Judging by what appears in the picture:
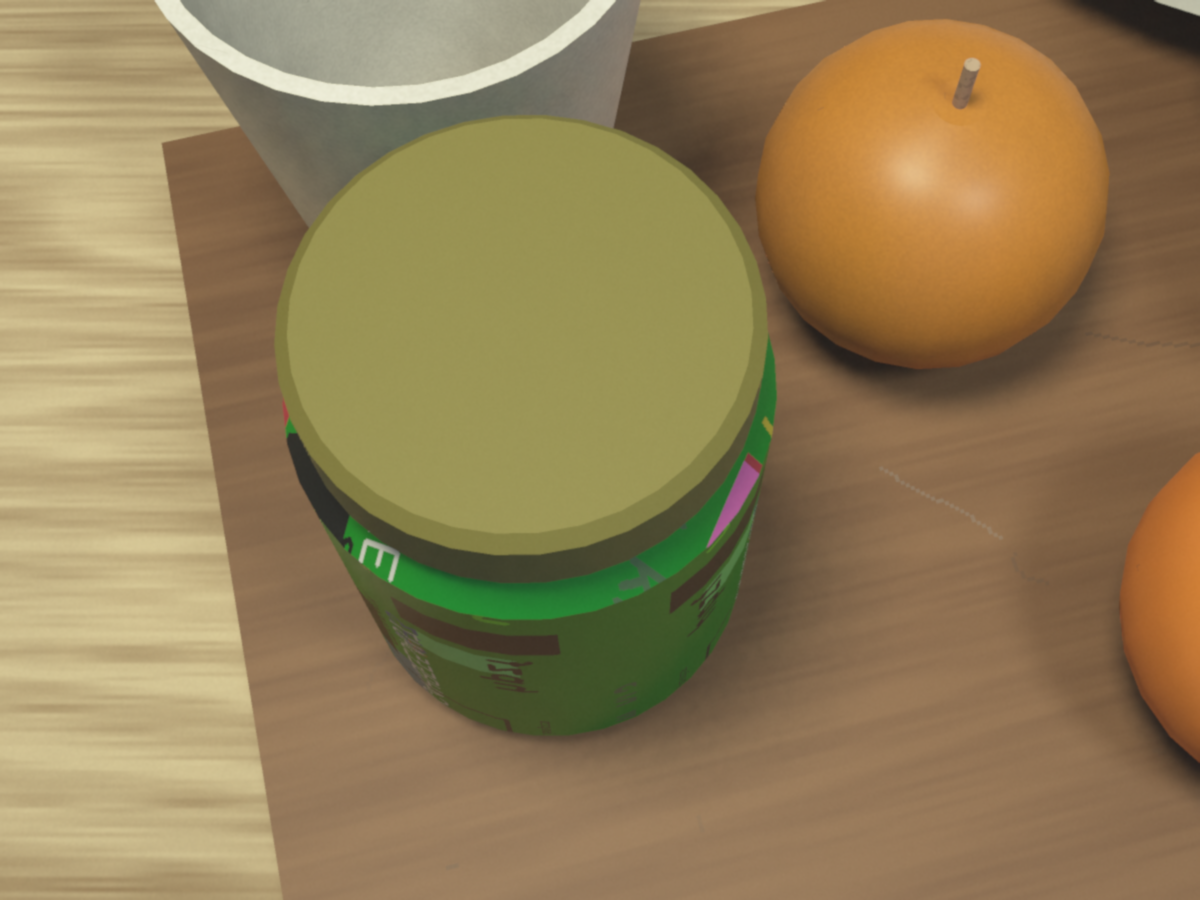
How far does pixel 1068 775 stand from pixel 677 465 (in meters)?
0.121

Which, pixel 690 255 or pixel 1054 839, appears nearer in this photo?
pixel 690 255

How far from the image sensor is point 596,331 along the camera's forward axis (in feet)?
0.628

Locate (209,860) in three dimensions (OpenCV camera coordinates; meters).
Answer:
(-0.067, 0.070, 0.263)

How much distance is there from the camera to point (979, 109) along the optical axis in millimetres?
250

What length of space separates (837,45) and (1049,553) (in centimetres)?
11.8

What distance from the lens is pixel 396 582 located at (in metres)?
0.200

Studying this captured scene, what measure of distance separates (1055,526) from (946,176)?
0.073 m

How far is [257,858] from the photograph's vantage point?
26.3 centimetres

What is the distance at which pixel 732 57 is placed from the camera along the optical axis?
32.4 cm

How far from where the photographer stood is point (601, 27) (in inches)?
8.70

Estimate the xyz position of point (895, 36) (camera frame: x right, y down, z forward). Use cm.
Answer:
(5.0, -7.1, 26.2)

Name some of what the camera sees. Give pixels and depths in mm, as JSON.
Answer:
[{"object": "jar", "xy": [532, 413], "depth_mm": 187}]

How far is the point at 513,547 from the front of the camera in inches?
7.17

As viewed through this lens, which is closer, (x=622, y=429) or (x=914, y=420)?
(x=622, y=429)

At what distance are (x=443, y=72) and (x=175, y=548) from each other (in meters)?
0.110

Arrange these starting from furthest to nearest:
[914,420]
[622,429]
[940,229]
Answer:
[914,420] > [940,229] > [622,429]

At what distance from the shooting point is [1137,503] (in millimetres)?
284
